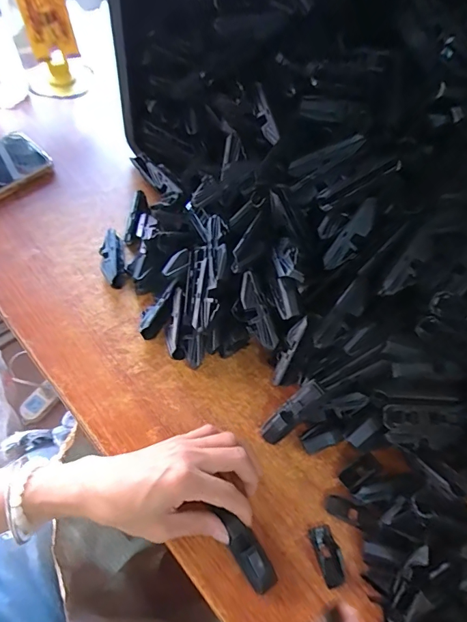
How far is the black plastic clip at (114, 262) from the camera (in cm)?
43.2
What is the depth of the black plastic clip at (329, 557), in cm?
31.7
